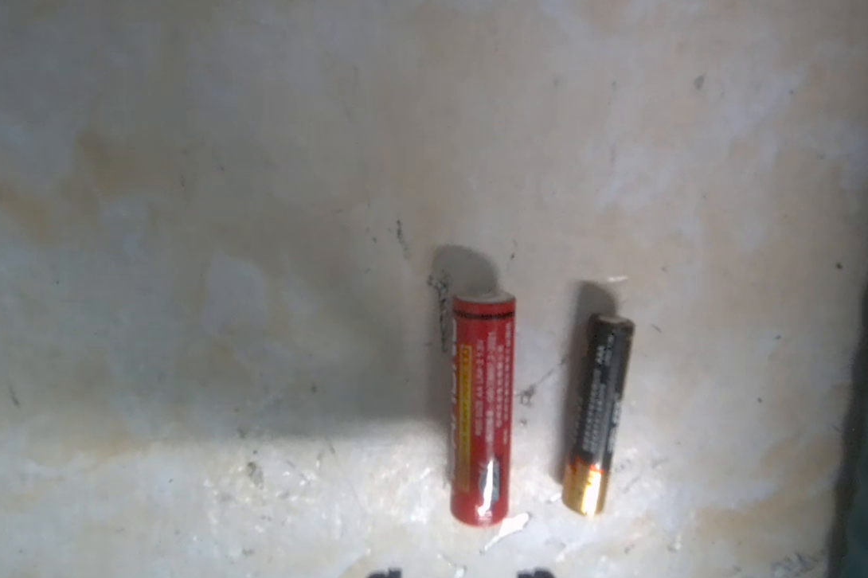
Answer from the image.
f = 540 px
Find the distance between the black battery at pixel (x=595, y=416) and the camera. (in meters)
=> 0.117 meters from the camera.
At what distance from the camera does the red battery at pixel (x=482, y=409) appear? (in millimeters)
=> Somewhere near 111 millimeters.
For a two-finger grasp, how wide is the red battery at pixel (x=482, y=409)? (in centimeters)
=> About 1.2 centimeters, judging by the image.
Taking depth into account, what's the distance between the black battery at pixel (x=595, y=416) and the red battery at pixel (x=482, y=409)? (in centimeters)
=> roughly 2.6 centimeters
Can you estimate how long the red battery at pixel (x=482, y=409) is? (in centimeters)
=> Probably 4.7 centimeters.
